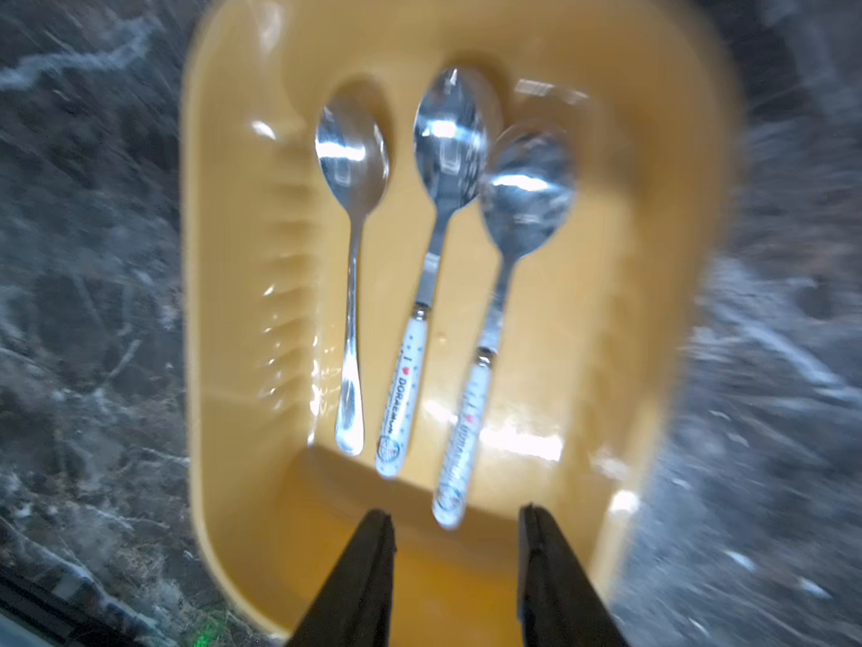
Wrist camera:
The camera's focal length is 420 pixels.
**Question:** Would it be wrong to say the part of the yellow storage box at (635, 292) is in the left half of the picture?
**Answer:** yes

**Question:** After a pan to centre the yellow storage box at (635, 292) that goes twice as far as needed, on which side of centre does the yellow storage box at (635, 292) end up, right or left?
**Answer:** left

